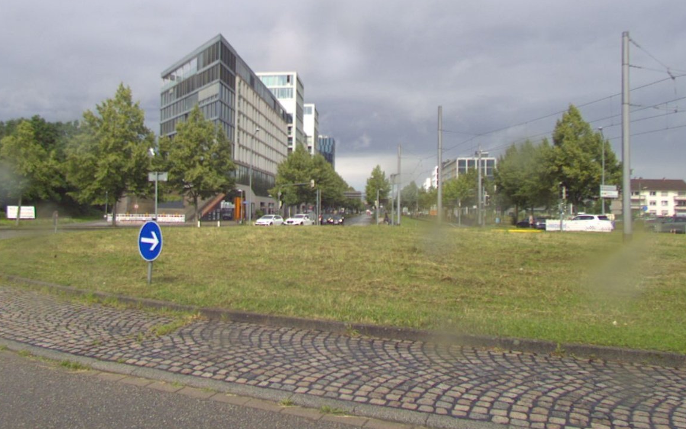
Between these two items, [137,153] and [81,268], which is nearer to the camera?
[81,268]

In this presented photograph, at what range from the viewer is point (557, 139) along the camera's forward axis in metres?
76.3

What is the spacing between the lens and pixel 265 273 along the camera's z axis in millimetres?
10369

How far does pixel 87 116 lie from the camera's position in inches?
2108

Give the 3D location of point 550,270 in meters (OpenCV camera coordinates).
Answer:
(3.91, 1.02, 11.72)

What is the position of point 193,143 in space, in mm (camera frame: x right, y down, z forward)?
(-15411, -7071, 59167)

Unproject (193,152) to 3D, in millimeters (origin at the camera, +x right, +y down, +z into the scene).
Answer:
(-15520, -6212, 59829)

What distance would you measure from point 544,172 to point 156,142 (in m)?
46.6

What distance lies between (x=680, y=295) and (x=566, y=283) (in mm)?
1510

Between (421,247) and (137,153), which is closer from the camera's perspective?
(421,247)

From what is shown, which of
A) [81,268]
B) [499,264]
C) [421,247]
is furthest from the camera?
[421,247]

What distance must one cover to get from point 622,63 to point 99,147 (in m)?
43.0

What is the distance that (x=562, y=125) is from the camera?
244 feet

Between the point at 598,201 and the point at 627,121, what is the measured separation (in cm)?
4993

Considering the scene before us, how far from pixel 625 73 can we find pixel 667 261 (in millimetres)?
13827

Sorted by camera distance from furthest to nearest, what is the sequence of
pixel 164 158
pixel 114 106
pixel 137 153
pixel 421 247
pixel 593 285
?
pixel 164 158 > pixel 114 106 > pixel 137 153 > pixel 421 247 > pixel 593 285

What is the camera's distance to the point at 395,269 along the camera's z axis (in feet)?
34.1

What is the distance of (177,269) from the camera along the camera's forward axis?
1070 centimetres

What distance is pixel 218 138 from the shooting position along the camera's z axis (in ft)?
198

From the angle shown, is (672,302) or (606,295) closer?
(672,302)

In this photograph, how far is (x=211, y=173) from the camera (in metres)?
60.2

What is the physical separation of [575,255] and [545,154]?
63555 millimetres

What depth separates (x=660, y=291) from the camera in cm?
907
